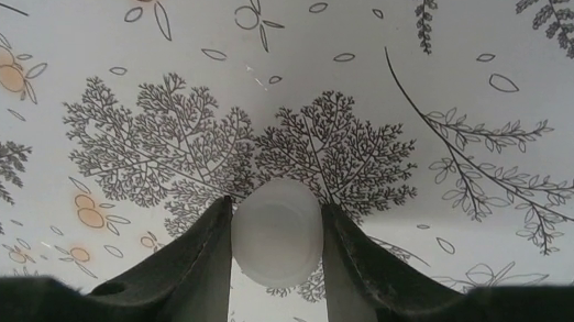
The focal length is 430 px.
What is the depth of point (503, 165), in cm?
13.0
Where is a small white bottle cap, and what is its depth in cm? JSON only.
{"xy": [276, 232], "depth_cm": 13.9}
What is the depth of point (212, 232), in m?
0.111
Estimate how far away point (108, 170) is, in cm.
15.9
